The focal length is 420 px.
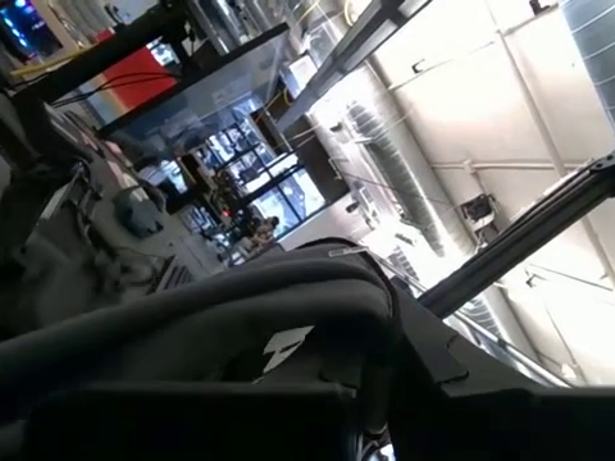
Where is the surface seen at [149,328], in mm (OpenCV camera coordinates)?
(-36, 22, 96)

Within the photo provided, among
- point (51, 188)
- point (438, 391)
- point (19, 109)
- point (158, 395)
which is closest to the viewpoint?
point (158, 395)

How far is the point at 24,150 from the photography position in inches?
32.58

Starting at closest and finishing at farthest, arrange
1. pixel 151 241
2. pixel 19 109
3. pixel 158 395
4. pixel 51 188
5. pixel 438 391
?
pixel 158 395 < pixel 438 391 < pixel 51 188 < pixel 19 109 < pixel 151 241

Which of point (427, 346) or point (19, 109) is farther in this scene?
point (19, 109)

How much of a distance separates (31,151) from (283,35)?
539mm

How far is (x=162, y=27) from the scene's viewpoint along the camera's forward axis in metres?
0.872

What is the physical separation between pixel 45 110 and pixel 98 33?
161.8cm

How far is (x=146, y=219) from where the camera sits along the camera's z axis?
1042 mm

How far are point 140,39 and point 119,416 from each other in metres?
0.980

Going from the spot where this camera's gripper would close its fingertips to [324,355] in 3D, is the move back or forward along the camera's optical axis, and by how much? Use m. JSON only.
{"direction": "back", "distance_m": 0.042}

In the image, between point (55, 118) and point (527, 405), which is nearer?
point (527, 405)

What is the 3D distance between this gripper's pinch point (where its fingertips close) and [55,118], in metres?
0.927

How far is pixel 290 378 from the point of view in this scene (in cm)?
6.0

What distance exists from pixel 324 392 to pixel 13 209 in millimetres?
609

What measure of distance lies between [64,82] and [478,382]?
98.8 centimetres

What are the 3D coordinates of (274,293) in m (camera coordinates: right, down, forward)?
(-0.008, 0.015, 0.098)

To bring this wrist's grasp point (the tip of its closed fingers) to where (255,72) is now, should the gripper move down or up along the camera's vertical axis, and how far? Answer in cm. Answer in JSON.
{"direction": "up", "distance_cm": 37.5}

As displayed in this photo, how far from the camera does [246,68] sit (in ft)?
2.922

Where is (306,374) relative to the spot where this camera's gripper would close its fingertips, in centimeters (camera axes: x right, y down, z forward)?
(-1.6, 0.1, -4.8)

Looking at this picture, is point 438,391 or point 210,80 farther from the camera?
point 210,80

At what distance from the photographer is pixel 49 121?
2.697 ft

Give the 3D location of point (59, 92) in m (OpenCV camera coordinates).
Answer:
(-0.492, -0.274, 0.849)

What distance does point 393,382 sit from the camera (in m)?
0.079

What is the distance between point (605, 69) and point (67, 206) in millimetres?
1717

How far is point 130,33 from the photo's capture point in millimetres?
856

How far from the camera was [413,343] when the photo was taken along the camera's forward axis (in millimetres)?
70
